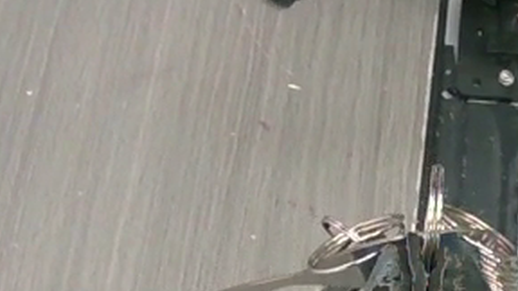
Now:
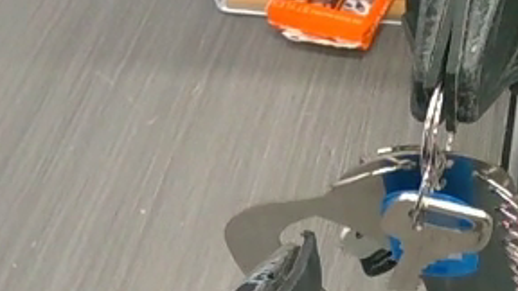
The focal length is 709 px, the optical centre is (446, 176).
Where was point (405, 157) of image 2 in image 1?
moved
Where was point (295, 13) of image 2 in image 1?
out of view
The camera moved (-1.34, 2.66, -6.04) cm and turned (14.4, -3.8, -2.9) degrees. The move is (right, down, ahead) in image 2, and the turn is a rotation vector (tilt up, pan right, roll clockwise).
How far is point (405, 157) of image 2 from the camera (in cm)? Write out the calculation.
In image 1: it moved, so can't triangulate
Depth by eye ~ 15.5 cm
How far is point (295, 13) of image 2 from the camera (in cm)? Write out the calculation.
In image 1: out of view, so can't triangulate
Depth by eye ~ 65.1 cm
